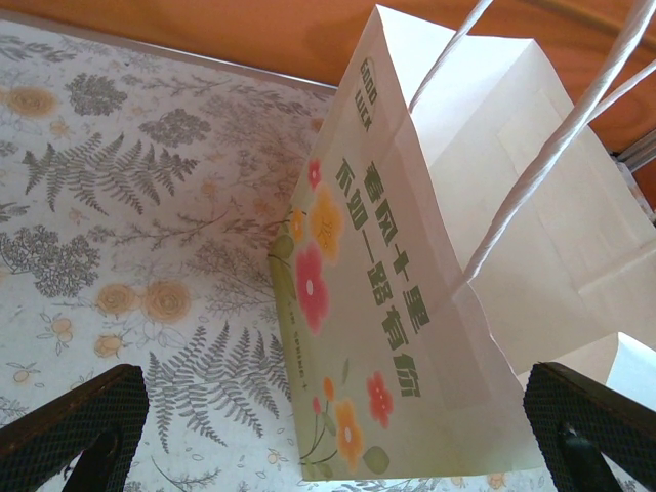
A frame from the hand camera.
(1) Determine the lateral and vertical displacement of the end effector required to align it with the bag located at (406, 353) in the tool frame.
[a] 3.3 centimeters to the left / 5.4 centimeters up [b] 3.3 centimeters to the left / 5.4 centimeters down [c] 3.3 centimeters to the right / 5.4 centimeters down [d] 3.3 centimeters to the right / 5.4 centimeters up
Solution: c
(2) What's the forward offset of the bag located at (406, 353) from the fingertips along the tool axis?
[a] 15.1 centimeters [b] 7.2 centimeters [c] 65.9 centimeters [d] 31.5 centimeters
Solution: b
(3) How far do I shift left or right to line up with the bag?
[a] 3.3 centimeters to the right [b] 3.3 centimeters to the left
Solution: a
